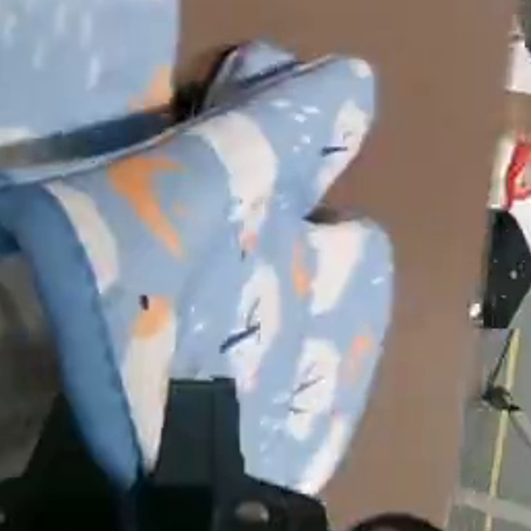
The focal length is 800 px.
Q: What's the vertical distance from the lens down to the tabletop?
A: 18.9 cm
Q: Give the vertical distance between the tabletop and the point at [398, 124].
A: 0.0 cm
